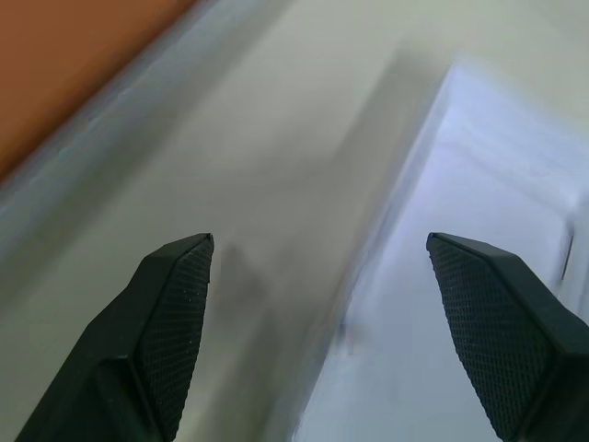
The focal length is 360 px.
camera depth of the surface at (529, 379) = 62 mm
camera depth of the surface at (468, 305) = 81 mm
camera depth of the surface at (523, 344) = 63 mm
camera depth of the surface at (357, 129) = 150 mm
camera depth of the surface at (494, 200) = 150 mm
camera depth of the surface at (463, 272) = 84 mm
